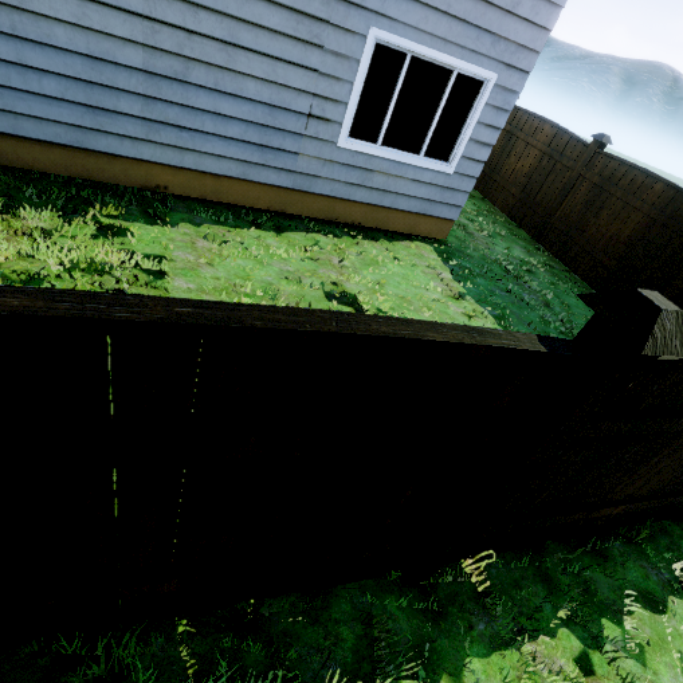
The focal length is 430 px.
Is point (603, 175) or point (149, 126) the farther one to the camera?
point (603, 175)

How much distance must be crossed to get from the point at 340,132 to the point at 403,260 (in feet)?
6.66

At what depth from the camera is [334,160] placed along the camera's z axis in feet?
20.5

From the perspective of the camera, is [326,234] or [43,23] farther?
[326,234]

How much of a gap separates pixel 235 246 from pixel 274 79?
2099mm

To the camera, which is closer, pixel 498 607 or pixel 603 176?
pixel 498 607

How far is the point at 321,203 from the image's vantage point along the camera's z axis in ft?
21.9

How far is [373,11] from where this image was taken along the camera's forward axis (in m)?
5.23

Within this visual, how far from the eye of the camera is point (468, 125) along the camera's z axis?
6512 millimetres

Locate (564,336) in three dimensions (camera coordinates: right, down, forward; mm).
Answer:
(3291, -73, 6421)

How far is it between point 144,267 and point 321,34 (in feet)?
11.4

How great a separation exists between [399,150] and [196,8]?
308 centimetres

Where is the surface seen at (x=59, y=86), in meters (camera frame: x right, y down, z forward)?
(-3.14, -2.83, 4.82)

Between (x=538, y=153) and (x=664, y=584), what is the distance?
8.95 meters

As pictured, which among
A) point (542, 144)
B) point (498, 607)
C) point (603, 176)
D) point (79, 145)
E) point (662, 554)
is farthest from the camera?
point (542, 144)

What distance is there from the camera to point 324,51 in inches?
211

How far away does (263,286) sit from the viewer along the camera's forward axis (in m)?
4.98

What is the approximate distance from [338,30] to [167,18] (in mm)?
1936

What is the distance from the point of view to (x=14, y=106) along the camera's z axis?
15.8ft

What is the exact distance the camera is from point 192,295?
175 inches

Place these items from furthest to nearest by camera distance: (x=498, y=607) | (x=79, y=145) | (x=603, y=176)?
(x=603, y=176)
(x=79, y=145)
(x=498, y=607)

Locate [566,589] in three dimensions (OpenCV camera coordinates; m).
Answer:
(1.66, 1.84, 3.14)

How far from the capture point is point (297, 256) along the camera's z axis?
5771 mm
